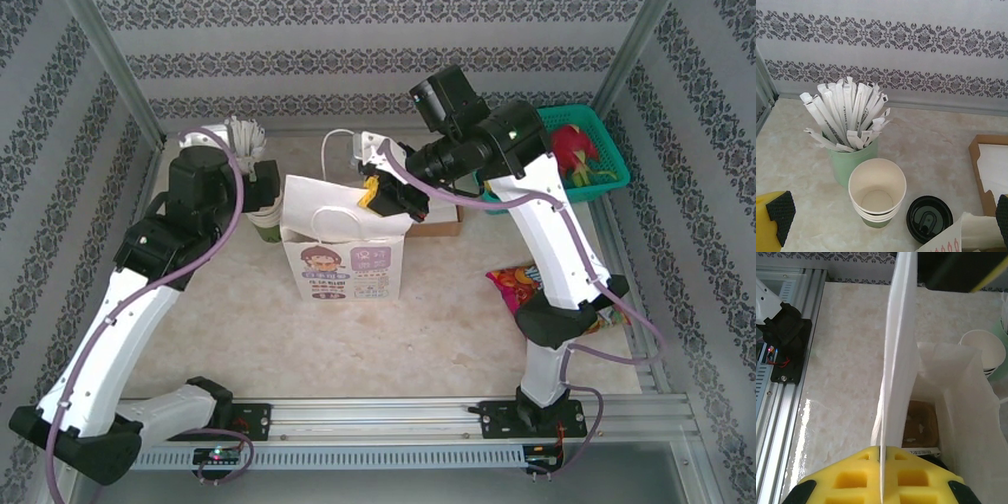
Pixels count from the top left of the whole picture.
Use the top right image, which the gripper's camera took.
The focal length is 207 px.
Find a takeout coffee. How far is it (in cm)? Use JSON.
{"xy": [929, 218], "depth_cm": 41.8}
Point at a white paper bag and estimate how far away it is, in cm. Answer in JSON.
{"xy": [950, 242], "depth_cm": 19.9}
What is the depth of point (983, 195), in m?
0.456
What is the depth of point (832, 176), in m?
0.483
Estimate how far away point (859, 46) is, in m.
0.533
